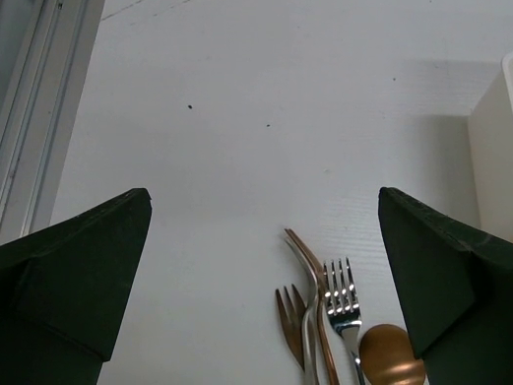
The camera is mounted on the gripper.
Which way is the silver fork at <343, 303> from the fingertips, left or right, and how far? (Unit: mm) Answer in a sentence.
The lateral offset of the silver fork at <343, 303> from the gripper fingertips is 60 millimeters right.
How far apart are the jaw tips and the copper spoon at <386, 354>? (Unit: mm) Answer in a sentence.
The straight-line distance between the gripper tips and the copper spoon at <386, 354> is 224 millimeters.
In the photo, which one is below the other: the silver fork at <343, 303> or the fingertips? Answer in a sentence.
In the photo, the silver fork at <343, 303> is below the fingertips.
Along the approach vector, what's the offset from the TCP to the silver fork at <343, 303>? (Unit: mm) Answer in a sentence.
To be level with the silver fork at <343, 303>, the gripper must still advance 21 millimeters.
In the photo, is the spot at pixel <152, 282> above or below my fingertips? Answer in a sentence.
In the photo, the spot at pixel <152, 282> is below the fingertips.
